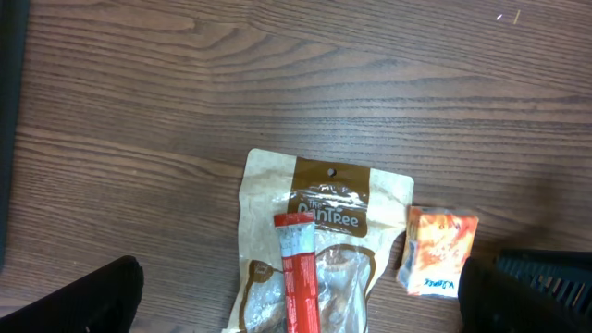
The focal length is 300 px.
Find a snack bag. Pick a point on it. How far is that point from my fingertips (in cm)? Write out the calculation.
Where the fingertips would meet: at (293, 274), depth ≈ 9.5 cm
Snack bag: at (440, 228), depth ≈ 25.7 cm
Forward = object depth - fingertip depth = 25.7 - 9.5 = 16.2 cm
Right of the fingertips ≈ 12.4 cm
Down from the fingertips ≈ 1.8 cm
Straight-line distance = √(forward² + right² + down²) = √(16.2² + 12.4² + 1.8²) = 20.5 cm
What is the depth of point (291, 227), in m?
0.24
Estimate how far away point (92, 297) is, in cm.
7.3
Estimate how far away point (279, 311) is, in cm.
26.2
